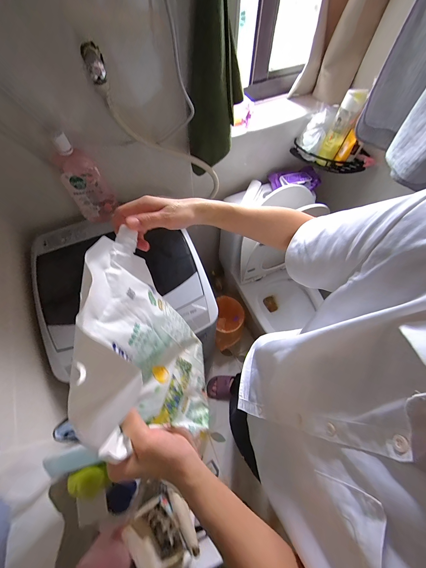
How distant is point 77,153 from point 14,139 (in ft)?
0.44

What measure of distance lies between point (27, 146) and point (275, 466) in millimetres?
851

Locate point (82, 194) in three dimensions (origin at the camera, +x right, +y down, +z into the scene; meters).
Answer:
(-0.359, -0.245, 0.638)

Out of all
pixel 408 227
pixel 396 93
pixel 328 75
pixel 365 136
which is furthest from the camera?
pixel 328 75

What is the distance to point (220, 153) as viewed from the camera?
2.346ft

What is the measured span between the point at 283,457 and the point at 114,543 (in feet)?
1.06

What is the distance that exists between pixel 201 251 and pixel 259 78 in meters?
0.79

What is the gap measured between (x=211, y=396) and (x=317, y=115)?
4.328ft

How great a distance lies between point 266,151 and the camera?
896 mm

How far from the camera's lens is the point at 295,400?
32.0cm

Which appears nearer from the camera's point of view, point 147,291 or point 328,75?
point 147,291

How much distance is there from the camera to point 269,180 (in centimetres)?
91.5

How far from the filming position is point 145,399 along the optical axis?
10.90 inches

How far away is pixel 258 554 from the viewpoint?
0.824 ft

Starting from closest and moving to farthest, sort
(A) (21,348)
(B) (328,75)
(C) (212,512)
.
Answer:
(C) (212,512) → (A) (21,348) → (B) (328,75)

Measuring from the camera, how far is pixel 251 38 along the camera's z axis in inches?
27.54

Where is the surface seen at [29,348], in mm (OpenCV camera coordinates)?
(-454, 160, 571)

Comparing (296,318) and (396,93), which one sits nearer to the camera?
(396,93)

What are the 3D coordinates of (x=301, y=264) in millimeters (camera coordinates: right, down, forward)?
(130, -28, 346)

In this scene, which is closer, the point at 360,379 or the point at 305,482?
the point at 360,379

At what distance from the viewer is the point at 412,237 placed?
18.1 cm

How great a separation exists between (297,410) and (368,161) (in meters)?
0.87

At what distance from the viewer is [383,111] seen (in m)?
0.63
